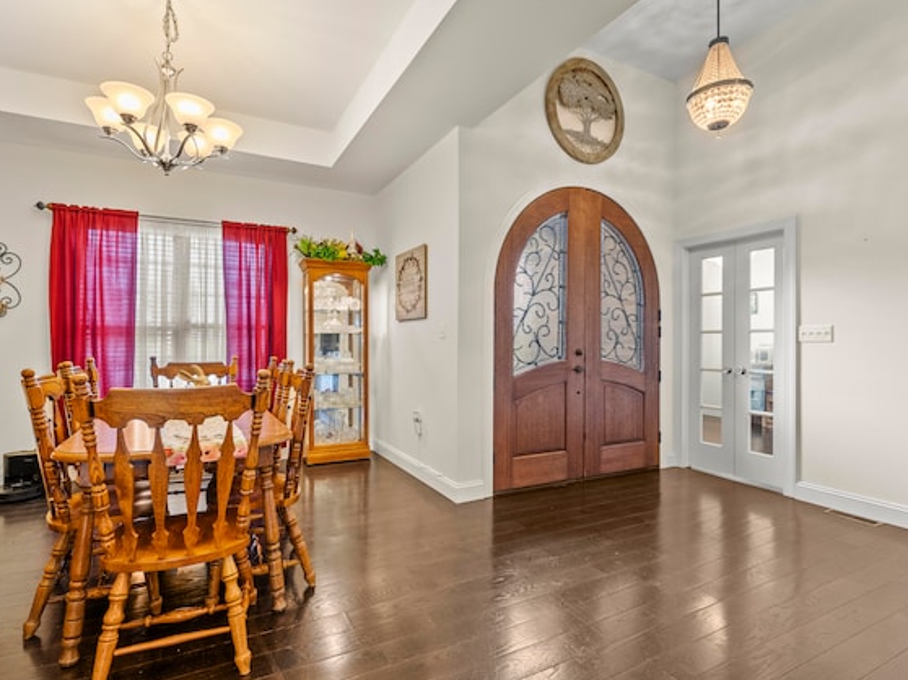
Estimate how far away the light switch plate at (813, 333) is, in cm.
327.1
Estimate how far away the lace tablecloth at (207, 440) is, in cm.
191.2
